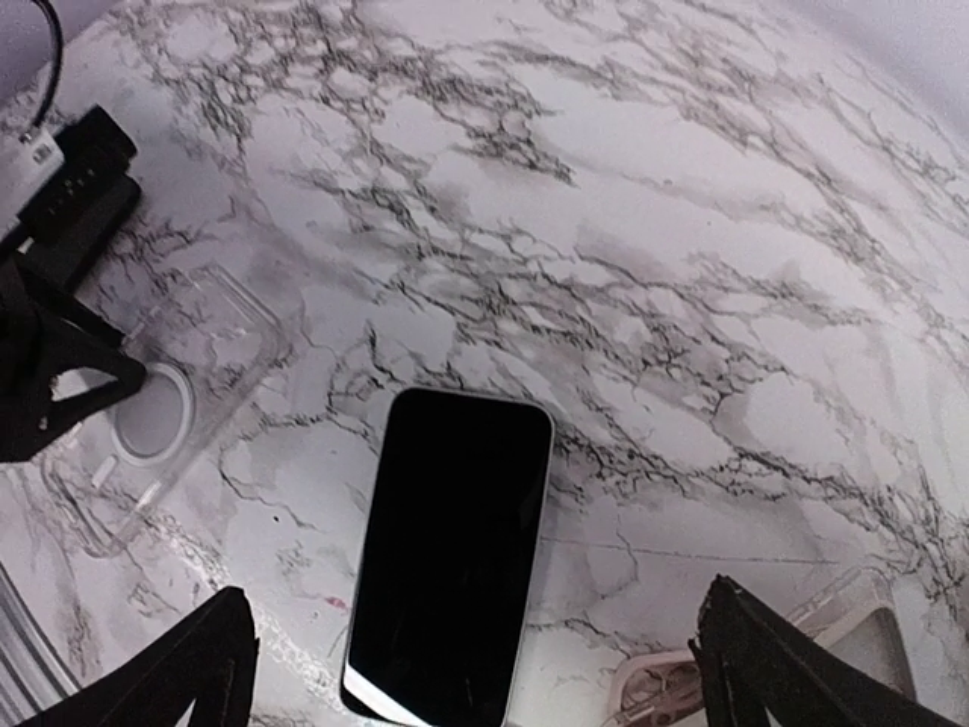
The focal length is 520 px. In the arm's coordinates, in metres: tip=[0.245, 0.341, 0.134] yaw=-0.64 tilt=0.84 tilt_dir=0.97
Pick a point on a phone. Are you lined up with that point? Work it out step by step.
Phone: pixel (462, 473)
Spot straight below the gripper: (485, 592)
Offset right in the picture ≈ -0.009 m
Offset up in the picture ≈ 0.049 m
Picture right, in the arm's axes = (cos(yaw), sin(yaw)) = (cos(-0.64), sin(-0.64)) = (0.802, -0.597)
Picture up, in the arm's axes = (-sin(yaw), cos(yaw)) = (0.597, 0.802)
Move = offset right × picture right + offset up × picture up = -0.009 × (0.802, -0.597) + 0.049 × (0.597, 0.802) = (0.022, 0.045) m
Goal = tip + move = (0.245, 0.341) + (0.022, 0.045) = (0.267, 0.386) m
Distance to move = √(0.022² + 0.045²) = 0.050 m
Lined up (within 0.02 m)? 0.050 ≥ 0.02, so no
